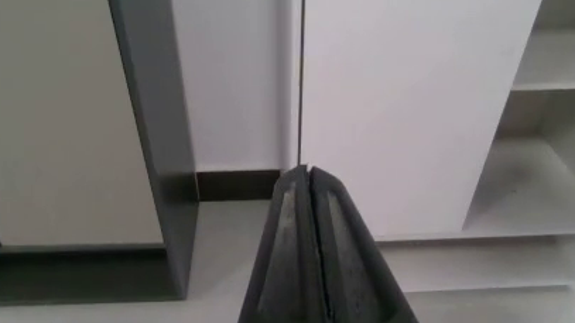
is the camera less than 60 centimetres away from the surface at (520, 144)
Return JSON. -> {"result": false}
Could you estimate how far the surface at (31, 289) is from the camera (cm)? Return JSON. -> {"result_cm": 70.7}
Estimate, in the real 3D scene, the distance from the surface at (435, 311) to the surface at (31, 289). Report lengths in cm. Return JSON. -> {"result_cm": 64.9}
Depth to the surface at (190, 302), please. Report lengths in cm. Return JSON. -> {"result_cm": 72.6}
